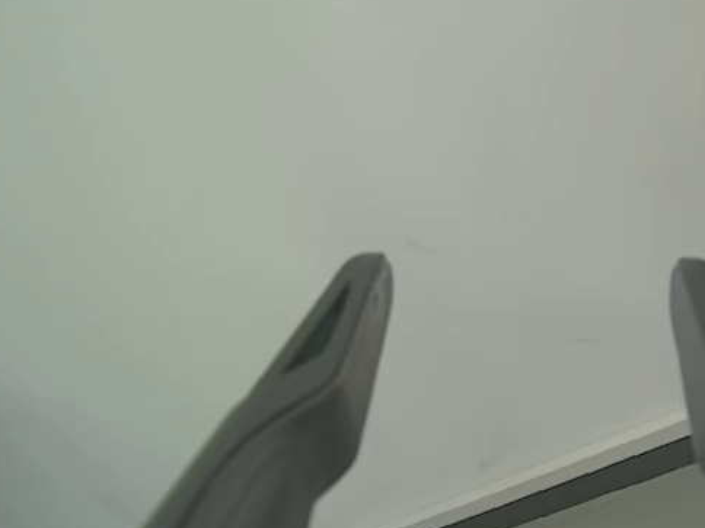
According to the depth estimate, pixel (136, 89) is 67.5 cm from the camera.
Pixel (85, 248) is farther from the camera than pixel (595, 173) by 23.1 cm.
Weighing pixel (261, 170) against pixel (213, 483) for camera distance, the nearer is pixel (213, 483).
